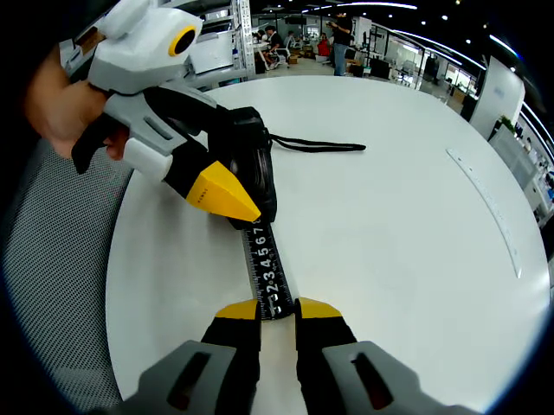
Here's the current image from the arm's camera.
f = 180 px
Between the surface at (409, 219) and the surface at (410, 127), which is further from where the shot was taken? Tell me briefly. The surface at (410, 127), I'd say.
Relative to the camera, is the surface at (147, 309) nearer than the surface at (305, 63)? yes
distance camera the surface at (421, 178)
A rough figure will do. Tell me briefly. Somewhere near 0.19m.
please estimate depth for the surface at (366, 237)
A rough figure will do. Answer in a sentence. The camera is 0.15m from the surface at (366, 237).
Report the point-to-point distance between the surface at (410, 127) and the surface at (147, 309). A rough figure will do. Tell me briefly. Approximately 0.49m.
